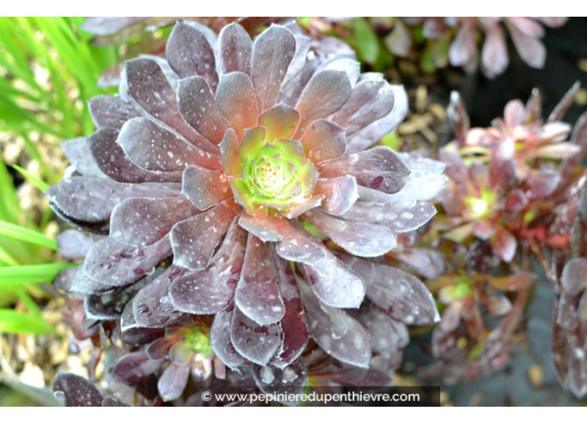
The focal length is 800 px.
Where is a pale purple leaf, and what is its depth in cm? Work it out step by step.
Position in the image: (161, 148)
Opposite edges: (118, 134), (221, 168)
Apparent size = sqrt((221 - 118)^2 + (168 - 134)^2) = 108 px
True size: about 4.4 cm
Distance from the camera = focal length * true size / apparent size = 800 * 4.4 / 108 = 32.6 cm
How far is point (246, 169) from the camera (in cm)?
35.1
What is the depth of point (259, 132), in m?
0.346
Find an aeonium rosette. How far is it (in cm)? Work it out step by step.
Position in the image: (248, 196)
Opposite edges: (67, 142), (434, 306)
Apparent size = sqrt((434 - 67)^2 + (306 - 142)^2) = 402 px
True size: about 17.4 cm
Distance from the camera = focal length * true size / apparent size = 800 * 17.4 / 402 = 34.6 cm
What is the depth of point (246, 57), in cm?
35.8
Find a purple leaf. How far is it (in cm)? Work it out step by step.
Position in the image: (101, 197)
Opposite edges: (49, 200), (178, 188)
Apparent size = sqrt((178 - 49)^2 + (200 - 188)^2) = 130 px
True size: about 5.7 cm
Distance from the camera = focal length * true size / apparent size = 800 * 5.7 / 130 = 35.1 cm
